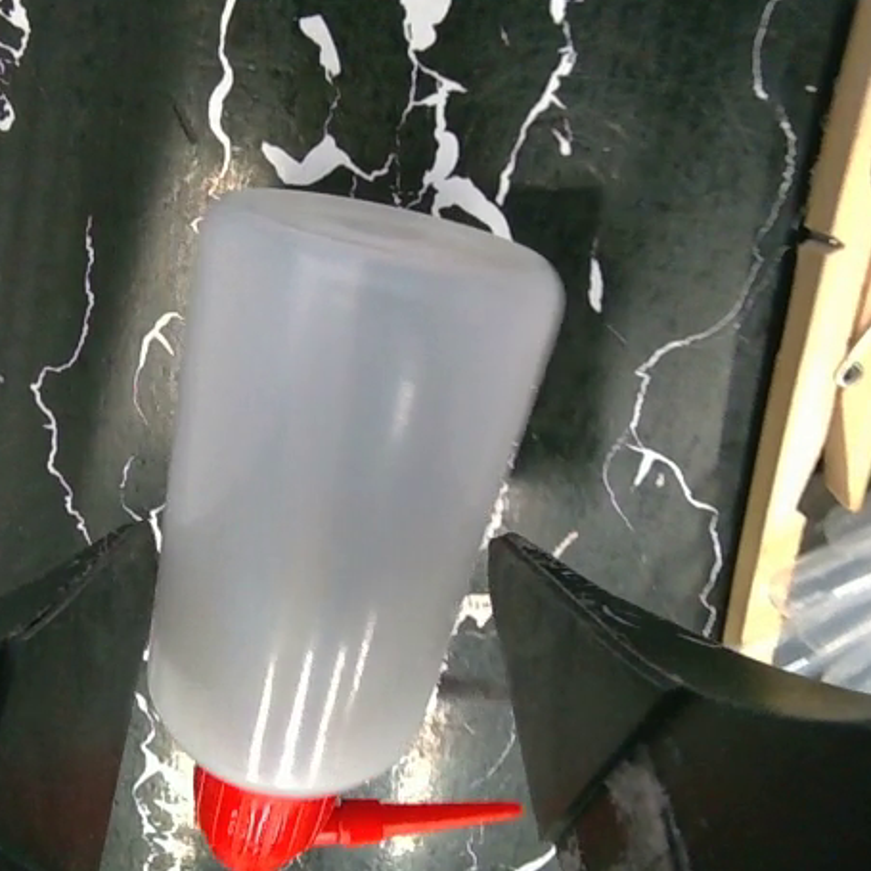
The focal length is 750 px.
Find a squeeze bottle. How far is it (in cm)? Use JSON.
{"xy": [351, 525], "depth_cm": 11.3}
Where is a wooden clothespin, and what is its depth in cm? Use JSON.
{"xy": [839, 312], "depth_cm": 13.2}
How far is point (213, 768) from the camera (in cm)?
13.8
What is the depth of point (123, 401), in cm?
17.0
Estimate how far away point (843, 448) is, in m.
0.142
